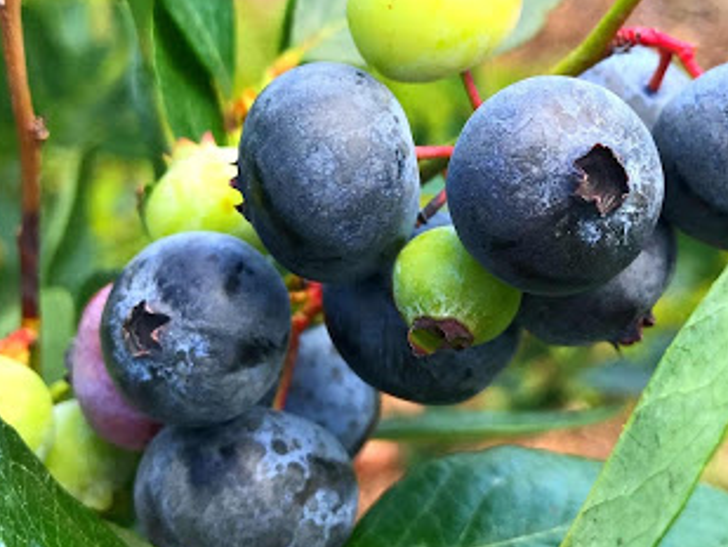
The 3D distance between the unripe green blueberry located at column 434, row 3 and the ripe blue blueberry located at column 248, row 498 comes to 4.1 centimeters.
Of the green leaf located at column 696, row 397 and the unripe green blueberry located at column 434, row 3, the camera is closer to the green leaf.
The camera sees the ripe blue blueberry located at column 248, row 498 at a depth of 16.8 centimeters.
